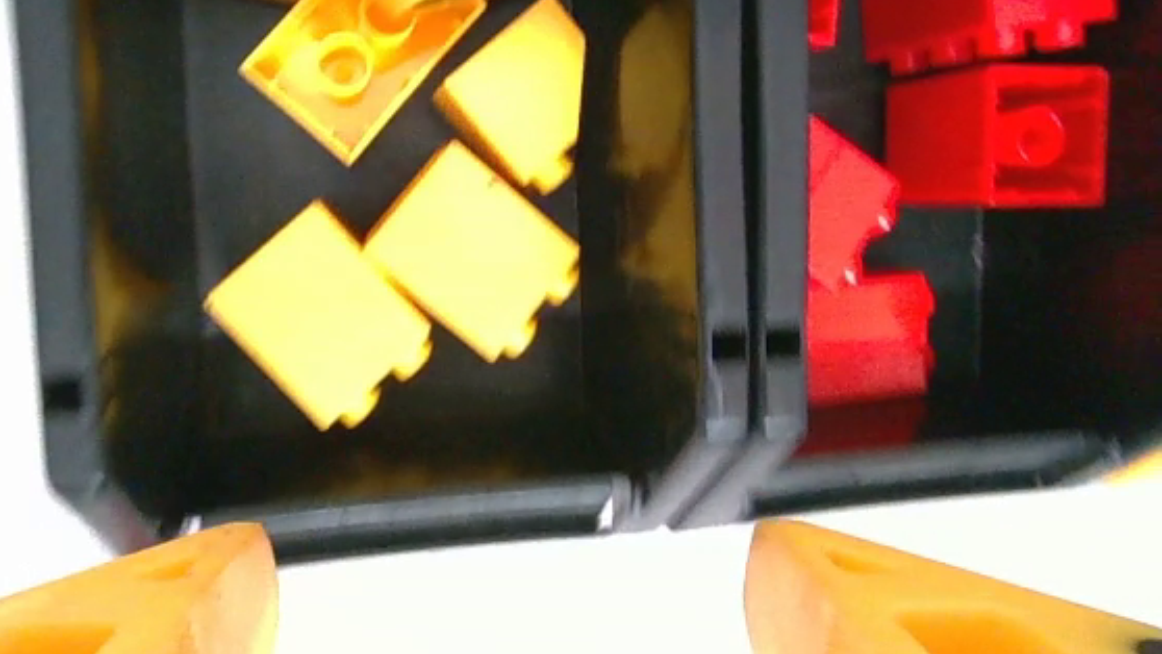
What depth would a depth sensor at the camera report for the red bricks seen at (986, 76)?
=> 19.0 cm
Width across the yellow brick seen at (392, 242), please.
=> 3.9 cm
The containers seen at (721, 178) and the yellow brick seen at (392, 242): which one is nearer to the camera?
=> The containers
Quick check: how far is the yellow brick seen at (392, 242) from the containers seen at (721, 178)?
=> 7.2 cm
